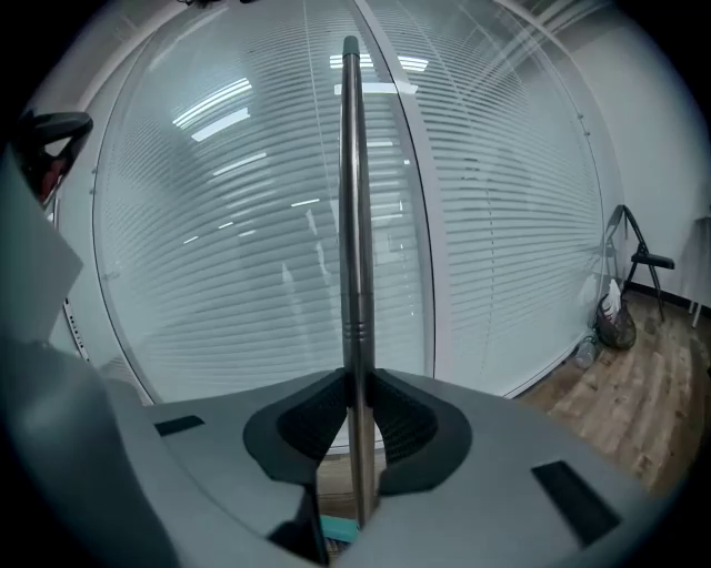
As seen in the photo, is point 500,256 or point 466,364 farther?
point 466,364

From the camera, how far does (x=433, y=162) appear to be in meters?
0.245

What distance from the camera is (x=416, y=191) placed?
0.879 ft

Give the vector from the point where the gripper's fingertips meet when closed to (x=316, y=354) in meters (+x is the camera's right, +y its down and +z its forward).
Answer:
(-0.082, 0.092, 0.228)

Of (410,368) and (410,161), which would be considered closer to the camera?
(410,161)

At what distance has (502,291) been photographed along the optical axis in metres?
0.343

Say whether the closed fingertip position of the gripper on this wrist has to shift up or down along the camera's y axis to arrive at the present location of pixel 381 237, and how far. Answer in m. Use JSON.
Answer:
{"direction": "up", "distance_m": 0.137}

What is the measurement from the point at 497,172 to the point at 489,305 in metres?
0.307

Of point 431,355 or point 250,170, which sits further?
point 431,355

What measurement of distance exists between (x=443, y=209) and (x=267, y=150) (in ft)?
1.116

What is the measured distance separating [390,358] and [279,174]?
1.402 feet

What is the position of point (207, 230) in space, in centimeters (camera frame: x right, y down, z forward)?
(-29.5, -10.9, 25.3)

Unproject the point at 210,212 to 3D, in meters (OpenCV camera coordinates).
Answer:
(-0.285, -0.142, 0.246)

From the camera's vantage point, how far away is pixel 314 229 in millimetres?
273

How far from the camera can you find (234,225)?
258 mm

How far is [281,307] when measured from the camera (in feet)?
0.995

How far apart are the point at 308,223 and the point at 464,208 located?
0.975 ft

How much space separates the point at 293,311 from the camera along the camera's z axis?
307 mm

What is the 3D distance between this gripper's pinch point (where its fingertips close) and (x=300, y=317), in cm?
23.0

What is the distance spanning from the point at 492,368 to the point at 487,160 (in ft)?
1.897

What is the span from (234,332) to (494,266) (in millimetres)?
596

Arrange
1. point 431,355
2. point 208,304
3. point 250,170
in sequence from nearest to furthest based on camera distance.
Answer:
point 250,170
point 208,304
point 431,355

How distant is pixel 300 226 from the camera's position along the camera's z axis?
270 millimetres

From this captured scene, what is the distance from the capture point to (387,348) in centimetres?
34.3

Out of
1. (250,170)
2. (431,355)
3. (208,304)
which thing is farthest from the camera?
(431,355)

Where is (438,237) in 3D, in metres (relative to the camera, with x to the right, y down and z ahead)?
(0.146, -0.088, 0.283)

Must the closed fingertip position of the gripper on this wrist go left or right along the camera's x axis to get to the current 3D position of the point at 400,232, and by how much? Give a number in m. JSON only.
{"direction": "right", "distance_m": 0.082}
